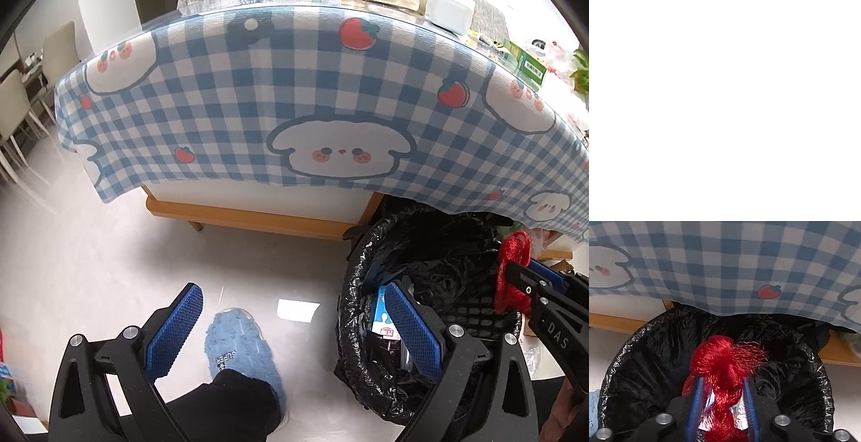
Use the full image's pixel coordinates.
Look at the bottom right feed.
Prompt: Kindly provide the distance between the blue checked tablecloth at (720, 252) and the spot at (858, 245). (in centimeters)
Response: Around 10.9 centimeters, point to point.

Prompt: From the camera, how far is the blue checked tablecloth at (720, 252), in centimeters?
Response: Depth: 14.8 centimeters.

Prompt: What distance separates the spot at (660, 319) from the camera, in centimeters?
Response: Depth: 24.8 centimeters.

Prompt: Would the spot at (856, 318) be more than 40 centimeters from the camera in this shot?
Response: No

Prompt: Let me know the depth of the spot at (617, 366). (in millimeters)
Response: Close to 219 millimeters.

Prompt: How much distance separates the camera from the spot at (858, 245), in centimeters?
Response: Its depth is about 11.4 centimeters.

